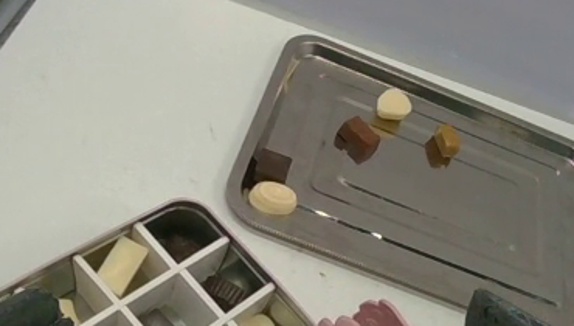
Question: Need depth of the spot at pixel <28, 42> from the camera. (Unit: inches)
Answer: Approximately 23.5 in.

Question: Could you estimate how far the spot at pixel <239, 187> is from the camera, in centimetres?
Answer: Approximately 54.5 cm.

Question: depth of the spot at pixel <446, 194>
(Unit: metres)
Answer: Approximately 0.616 m.

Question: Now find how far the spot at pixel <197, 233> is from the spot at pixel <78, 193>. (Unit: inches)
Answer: Approximately 4.2 in.

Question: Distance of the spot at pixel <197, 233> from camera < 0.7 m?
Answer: Yes.

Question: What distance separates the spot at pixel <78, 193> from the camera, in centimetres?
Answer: Approximately 50.7 cm.

